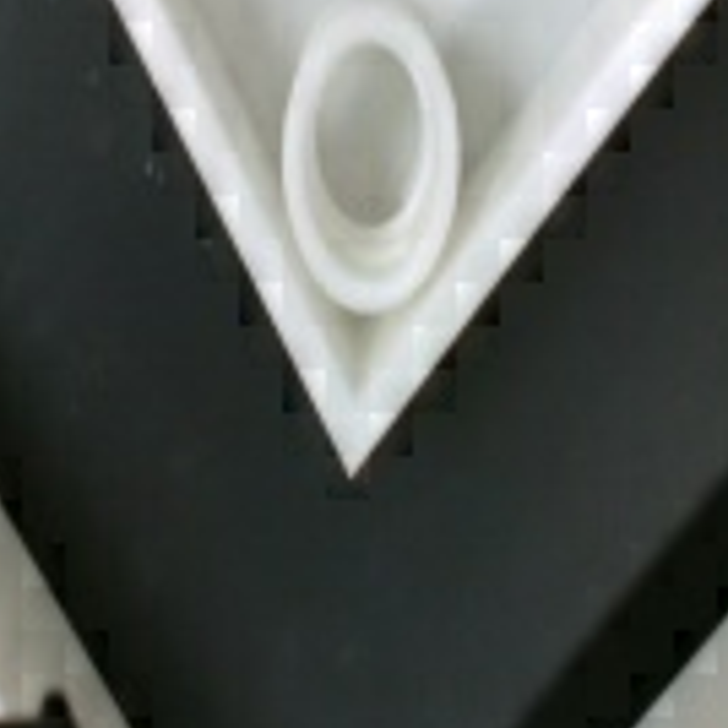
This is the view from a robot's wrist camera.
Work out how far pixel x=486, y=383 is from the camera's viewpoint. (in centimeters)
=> 19.5 centimeters
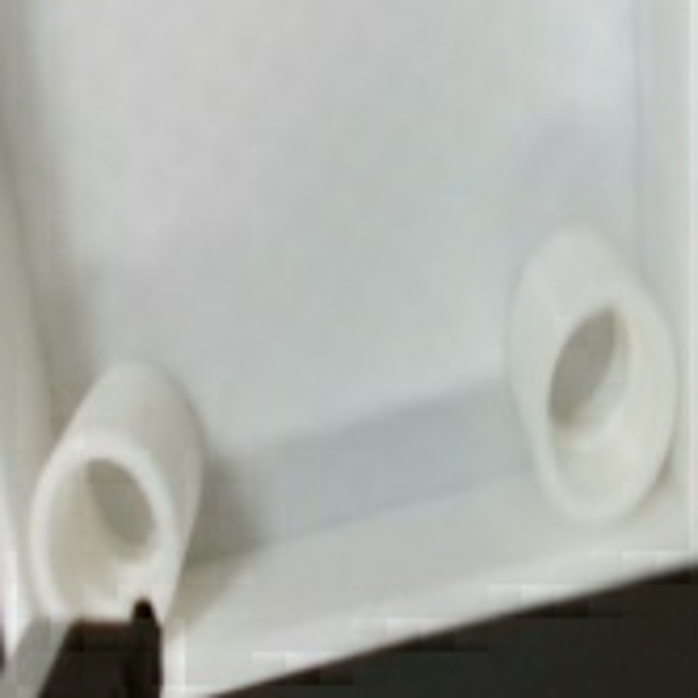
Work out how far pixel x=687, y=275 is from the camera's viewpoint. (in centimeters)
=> 16.2 centimeters
